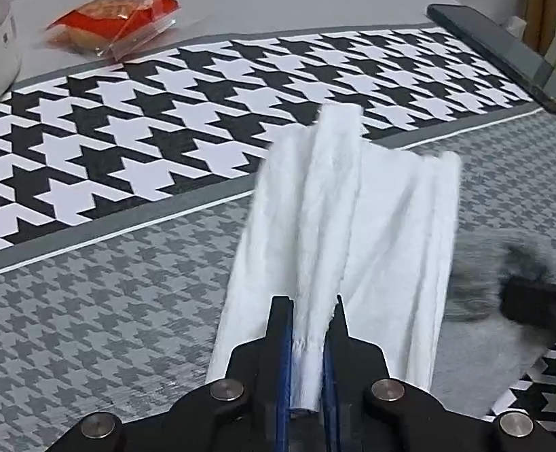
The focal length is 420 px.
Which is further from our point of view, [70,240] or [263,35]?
[263,35]

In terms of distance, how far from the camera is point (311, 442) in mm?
113

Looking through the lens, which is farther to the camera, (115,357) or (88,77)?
(88,77)

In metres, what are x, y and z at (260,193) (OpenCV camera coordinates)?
(-0.007, -0.012, 0.158)

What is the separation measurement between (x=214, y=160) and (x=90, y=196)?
59mm

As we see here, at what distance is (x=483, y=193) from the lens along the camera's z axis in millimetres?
202

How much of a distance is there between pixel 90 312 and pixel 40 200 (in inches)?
2.39

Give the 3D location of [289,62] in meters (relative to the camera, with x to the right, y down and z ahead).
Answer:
(0.007, -0.105, 0.254)

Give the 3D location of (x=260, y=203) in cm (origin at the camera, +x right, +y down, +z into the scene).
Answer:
(-0.7, -0.8, 15.5)

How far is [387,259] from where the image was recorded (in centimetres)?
14.1

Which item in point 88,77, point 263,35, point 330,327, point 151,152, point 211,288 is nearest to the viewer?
point 330,327

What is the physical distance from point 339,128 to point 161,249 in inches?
3.24

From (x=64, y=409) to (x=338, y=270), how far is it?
10.1 cm

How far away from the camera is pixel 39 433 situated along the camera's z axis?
0.348ft

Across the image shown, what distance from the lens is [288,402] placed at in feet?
0.277

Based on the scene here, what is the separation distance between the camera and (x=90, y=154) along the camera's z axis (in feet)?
0.594

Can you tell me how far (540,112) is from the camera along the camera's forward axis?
0.272 meters

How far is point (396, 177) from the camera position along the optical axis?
0.163 m

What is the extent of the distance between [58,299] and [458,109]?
0.251m

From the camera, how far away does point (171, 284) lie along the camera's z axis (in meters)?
0.149

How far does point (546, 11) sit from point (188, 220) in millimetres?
2332

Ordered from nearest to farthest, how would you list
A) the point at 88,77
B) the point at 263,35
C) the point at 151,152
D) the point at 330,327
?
1. the point at 330,327
2. the point at 151,152
3. the point at 88,77
4. the point at 263,35

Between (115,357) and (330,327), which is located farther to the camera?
(115,357)
